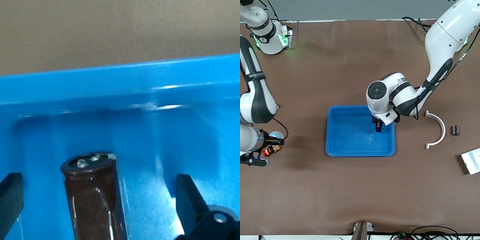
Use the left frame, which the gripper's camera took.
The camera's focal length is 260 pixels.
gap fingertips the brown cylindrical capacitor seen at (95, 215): 1.4 inches.
